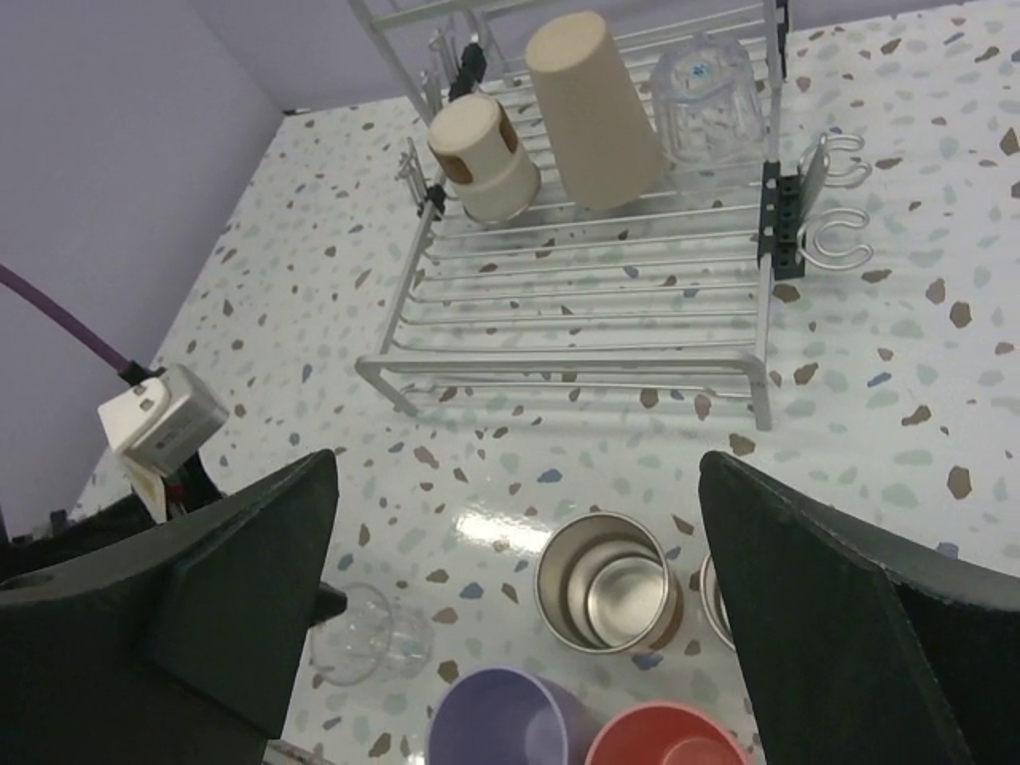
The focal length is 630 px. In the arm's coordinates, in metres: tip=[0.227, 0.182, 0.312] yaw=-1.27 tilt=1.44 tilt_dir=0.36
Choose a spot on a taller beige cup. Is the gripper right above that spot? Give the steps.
Taller beige cup: pixel (608, 150)
Going straight down, the gripper lands at: (710, 654)
Error right in the image ≈ -0.008 m
Error up in the image ≈ 0.342 m
Image right, in the arm's axes = (cos(yaw), sin(yaw)) = (cos(-1.27), sin(-1.27)) = (0.296, -0.955)
Image up, in the arm's axes = (-sin(yaw), cos(yaw)) = (0.955, 0.296)
Move = error right × image right + error up × image up = -0.008 × (0.296, -0.955) + 0.342 × (0.955, 0.296) = (0.324, 0.109) m
New position = tip + move = (0.227, 0.182) + (0.324, 0.109) = (0.551, 0.291) m
Length of the move = √(0.324² + 0.109²) = 0.342 m
Lined up (within 0.02 m)? 0.342 ≥ 0.02, so no
